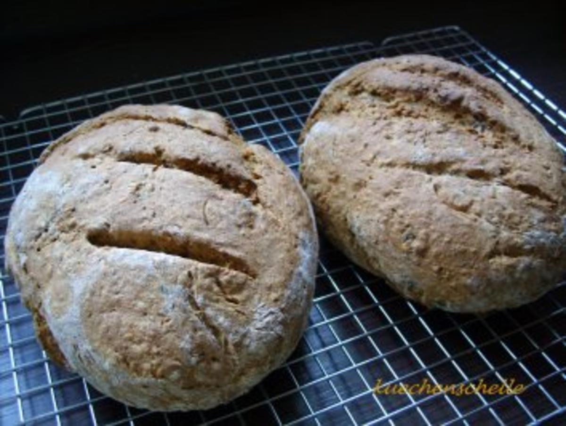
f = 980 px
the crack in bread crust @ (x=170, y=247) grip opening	0.4 in
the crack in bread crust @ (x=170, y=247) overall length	3.7 in
